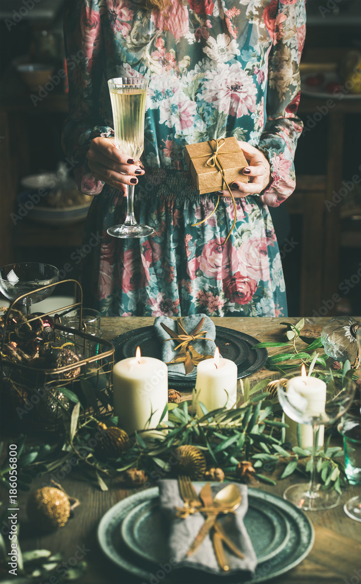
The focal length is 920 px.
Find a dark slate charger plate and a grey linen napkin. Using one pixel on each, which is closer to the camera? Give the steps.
Dark slate charger plate: pixel (224, 341), depth ≈ 149.0 cm
Grey linen napkin: pixel (205, 549), depth ≈ 103.4 cm
Comparison: 103.4 < 149.0
Answer: grey linen napkin
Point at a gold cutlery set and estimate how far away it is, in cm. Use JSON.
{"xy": [210, 514], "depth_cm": 107.8}
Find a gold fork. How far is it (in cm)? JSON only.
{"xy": [218, 527], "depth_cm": 106.1}
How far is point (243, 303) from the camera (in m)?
1.83
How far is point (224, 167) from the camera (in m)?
1.58
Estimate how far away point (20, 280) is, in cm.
149.1
